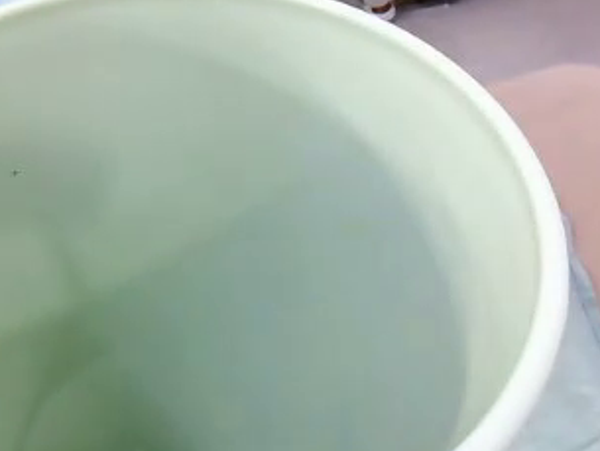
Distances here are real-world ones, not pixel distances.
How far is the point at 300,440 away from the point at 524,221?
0.312 ft

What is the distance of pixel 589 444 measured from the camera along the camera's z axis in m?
0.41

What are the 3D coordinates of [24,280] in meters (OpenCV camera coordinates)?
(-0.054, 0.011, 0.133)

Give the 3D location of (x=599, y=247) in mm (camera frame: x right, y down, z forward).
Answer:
(224, 14, 502)

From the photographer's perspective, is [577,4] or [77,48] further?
[577,4]

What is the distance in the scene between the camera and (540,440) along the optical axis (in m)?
0.42

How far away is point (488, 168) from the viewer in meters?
0.10

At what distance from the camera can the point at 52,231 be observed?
0.436ft

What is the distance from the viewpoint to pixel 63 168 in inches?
5.04

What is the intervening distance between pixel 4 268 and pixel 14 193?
15 millimetres

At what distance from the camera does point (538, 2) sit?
6.508ft

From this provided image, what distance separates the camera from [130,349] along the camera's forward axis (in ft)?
0.52

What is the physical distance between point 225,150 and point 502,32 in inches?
77.88

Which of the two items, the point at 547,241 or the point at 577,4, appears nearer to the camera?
the point at 547,241

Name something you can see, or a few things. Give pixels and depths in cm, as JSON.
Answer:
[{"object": "cup", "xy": [166, 300], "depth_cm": 15.3}]

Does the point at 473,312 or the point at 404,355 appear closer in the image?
the point at 473,312

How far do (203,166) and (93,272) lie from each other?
0.03 meters

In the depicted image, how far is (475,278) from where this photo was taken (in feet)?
0.35
